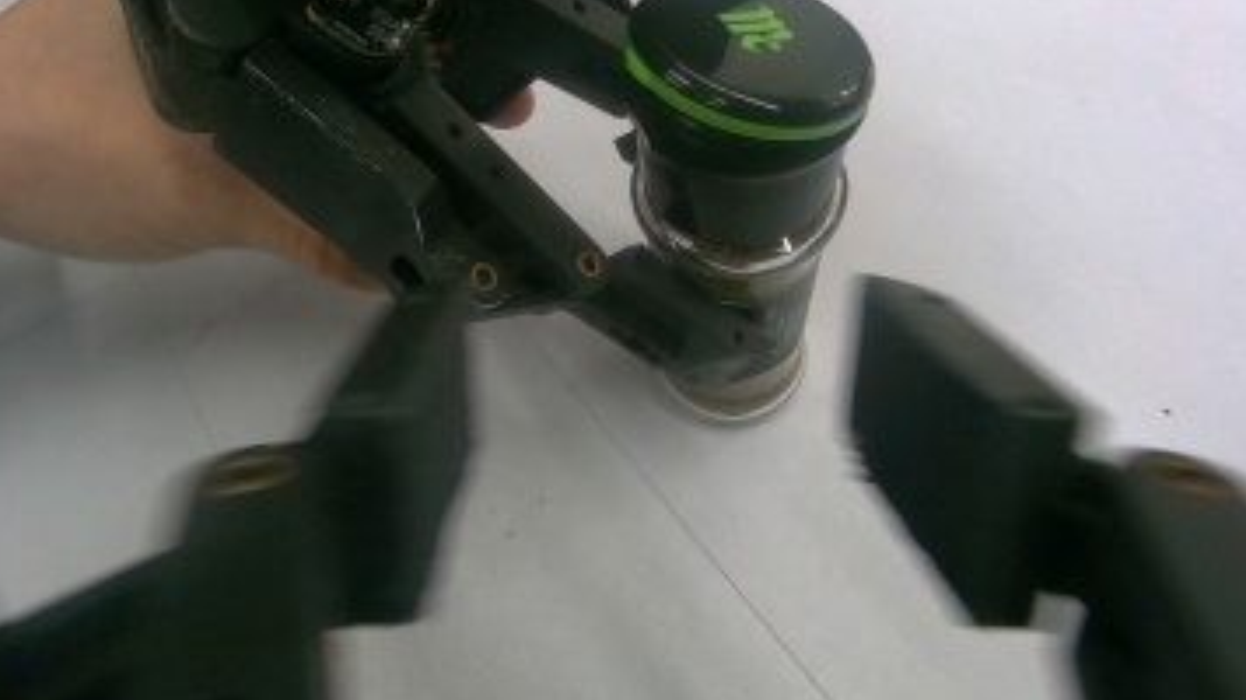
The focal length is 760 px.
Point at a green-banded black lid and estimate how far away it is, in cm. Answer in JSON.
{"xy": [747, 54], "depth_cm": 11.8}
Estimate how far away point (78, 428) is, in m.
0.224
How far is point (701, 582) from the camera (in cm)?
18.4
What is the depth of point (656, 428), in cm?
20.6
